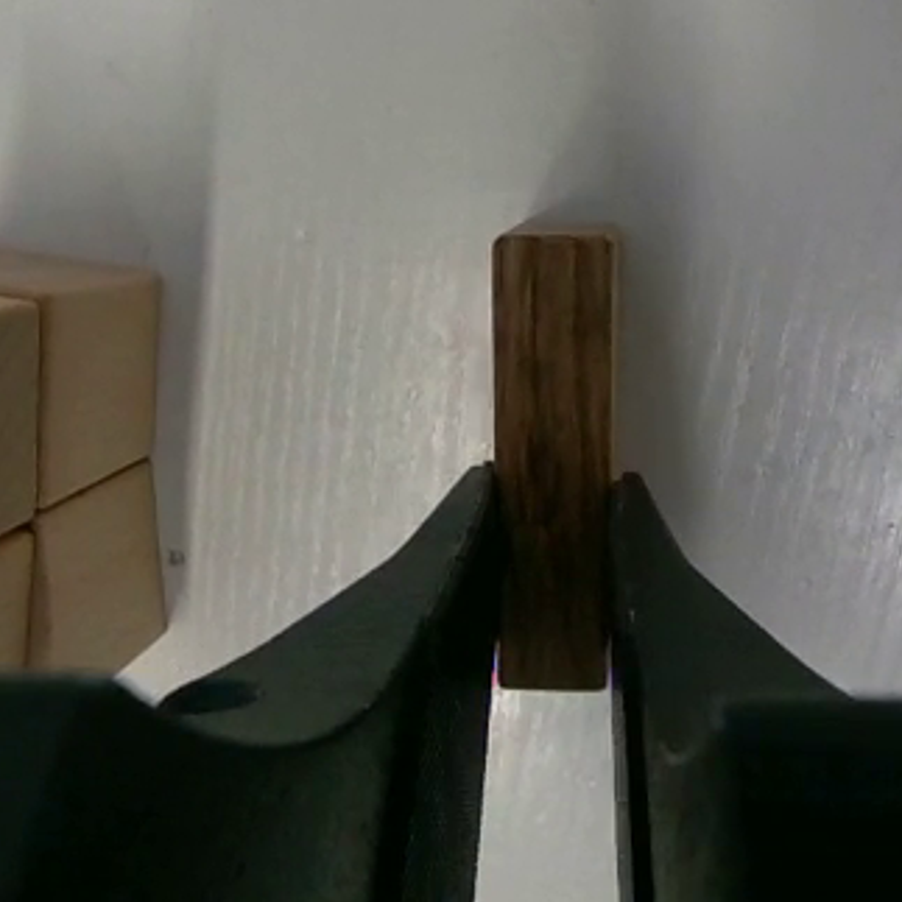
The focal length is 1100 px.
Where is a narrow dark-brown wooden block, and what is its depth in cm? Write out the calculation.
Position in the image: (551, 272)
Endpoints: (554, 230), (554, 688)
Size in pixels = 688 - 230 = 458 px
Physical size ≈ 6.0 cm
Distance = focal length × physical size / size in pixels = 1100 × 6.0 / 458 = 14.4 cm
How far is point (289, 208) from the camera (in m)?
0.165
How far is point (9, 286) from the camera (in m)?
0.142
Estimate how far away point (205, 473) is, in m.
0.175
